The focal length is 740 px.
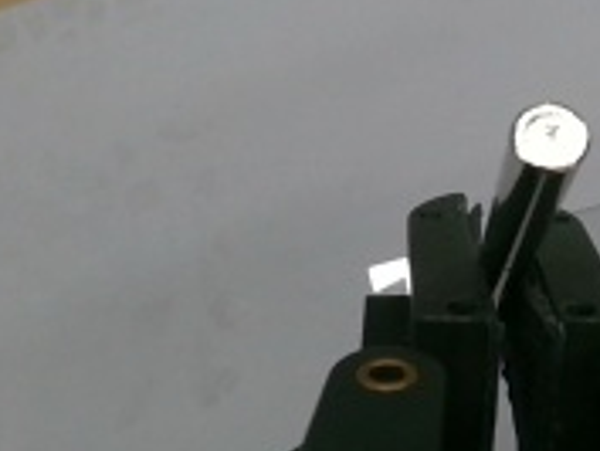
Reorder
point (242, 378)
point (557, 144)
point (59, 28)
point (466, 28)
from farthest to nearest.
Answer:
point (59, 28)
point (466, 28)
point (242, 378)
point (557, 144)

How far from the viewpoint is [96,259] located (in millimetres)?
241

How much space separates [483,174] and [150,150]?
0.112m

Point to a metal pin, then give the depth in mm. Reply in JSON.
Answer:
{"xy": [530, 194], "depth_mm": 75}

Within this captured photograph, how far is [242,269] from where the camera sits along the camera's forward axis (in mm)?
230

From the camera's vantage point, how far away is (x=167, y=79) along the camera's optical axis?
274mm

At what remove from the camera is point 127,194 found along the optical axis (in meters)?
0.251

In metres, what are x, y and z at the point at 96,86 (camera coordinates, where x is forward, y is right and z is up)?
(0.277, -0.071, 0.050)

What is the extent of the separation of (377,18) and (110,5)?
0.105 m

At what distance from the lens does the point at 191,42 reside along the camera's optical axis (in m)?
0.281

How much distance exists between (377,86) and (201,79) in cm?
6.4

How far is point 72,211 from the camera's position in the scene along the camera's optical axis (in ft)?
0.826

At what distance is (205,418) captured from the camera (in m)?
0.209

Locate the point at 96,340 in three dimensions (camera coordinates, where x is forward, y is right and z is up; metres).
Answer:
(0.227, -0.058, -0.034)

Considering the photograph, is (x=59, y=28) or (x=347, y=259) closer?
(x=347, y=259)

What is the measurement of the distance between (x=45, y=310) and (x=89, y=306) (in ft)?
0.044

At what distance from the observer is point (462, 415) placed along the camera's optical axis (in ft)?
0.261

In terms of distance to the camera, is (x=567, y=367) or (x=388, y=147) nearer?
(x=567, y=367)
